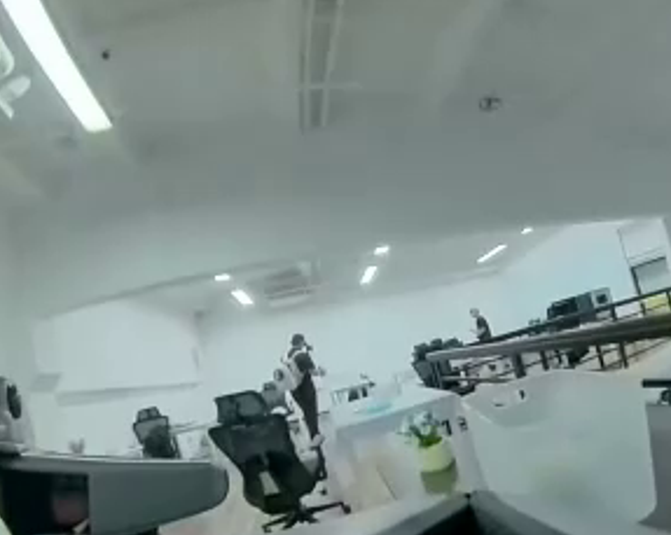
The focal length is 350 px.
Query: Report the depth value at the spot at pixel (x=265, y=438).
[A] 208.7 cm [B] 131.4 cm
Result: A
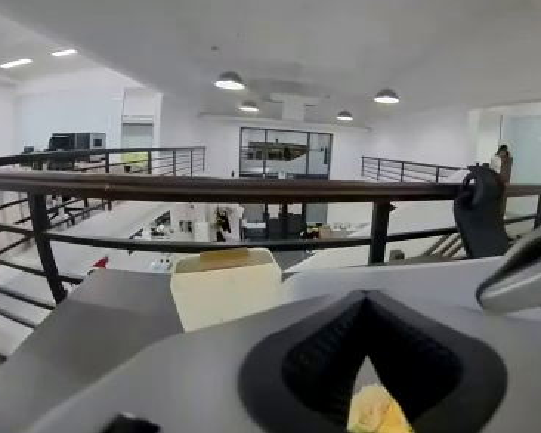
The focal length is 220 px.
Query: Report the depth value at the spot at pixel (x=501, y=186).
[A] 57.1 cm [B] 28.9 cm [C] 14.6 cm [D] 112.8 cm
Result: A
